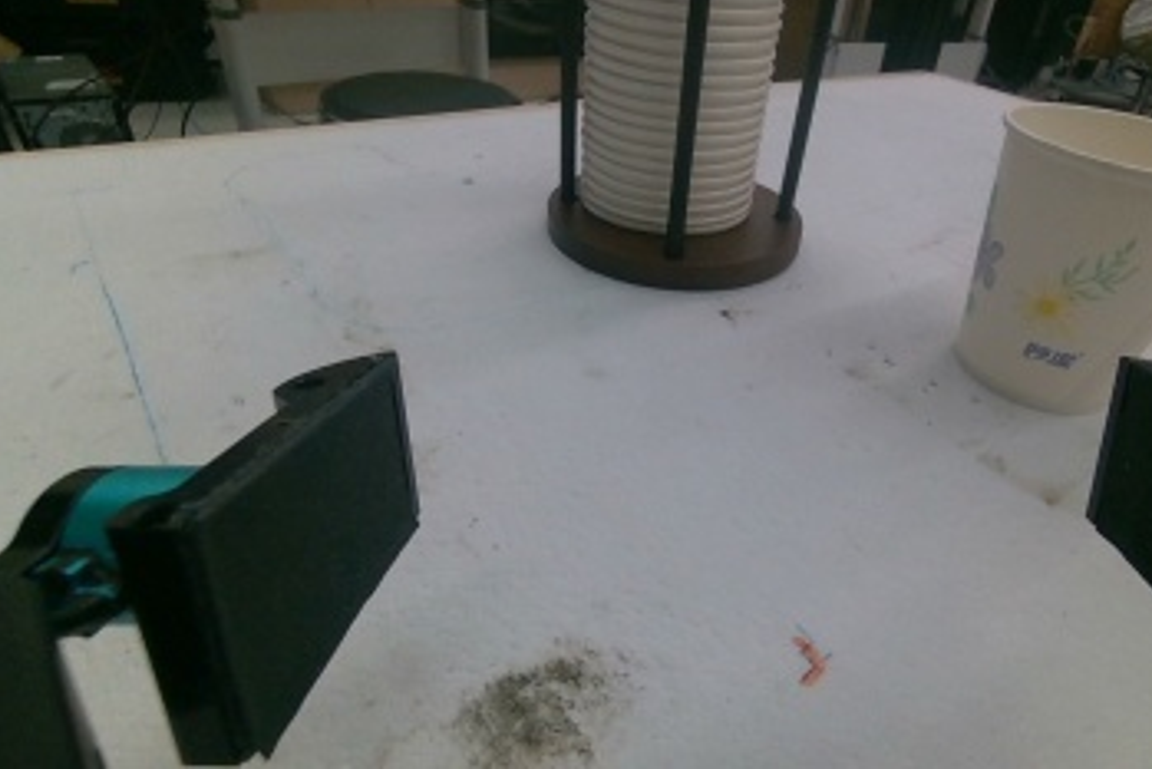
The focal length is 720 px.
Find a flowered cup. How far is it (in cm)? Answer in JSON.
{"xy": [1127, 193], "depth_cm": 18.5}
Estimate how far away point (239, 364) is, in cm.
20.5
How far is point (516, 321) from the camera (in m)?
0.240
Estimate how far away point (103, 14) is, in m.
1.948
